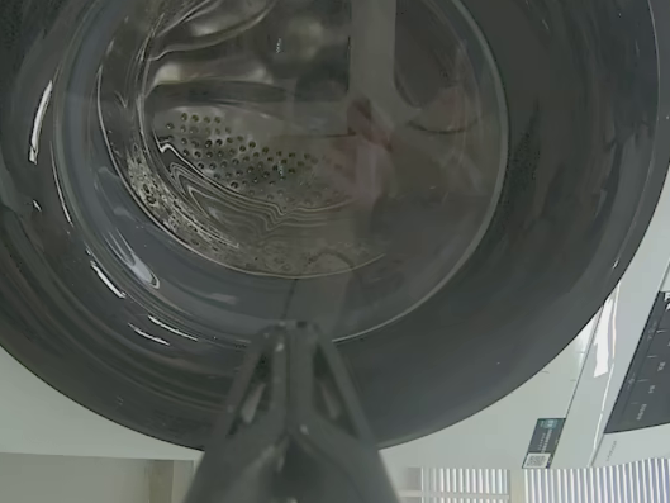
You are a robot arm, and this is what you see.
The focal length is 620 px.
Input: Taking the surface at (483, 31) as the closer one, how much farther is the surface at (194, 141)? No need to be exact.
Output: 3 inches.
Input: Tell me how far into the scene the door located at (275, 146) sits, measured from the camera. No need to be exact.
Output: 19 inches.
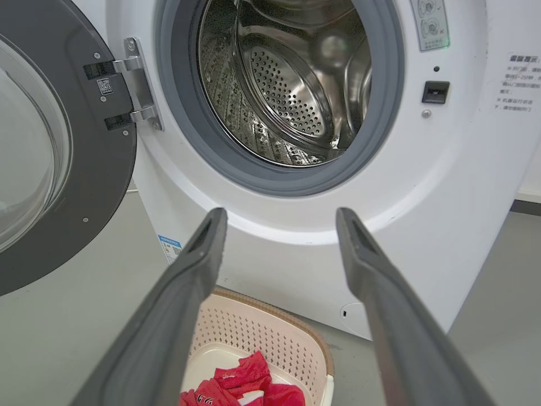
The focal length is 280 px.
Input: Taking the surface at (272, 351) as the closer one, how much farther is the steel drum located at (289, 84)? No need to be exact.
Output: 8 inches.
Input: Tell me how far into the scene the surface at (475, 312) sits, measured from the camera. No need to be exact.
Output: 24 inches.
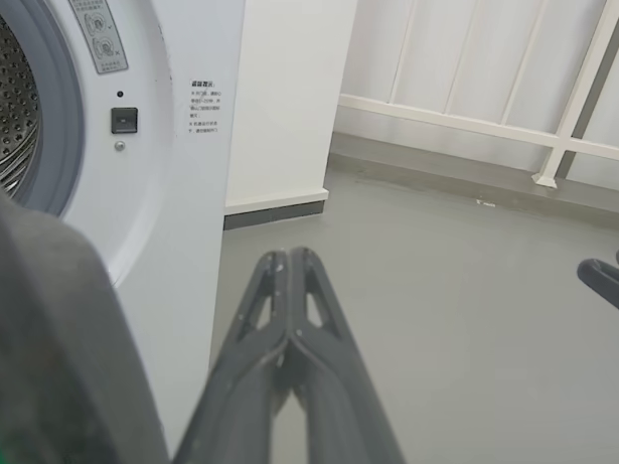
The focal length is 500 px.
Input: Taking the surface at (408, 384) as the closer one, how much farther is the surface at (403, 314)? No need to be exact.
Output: 7 inches.
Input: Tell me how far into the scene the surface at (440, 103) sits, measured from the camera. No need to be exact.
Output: 66 inches.
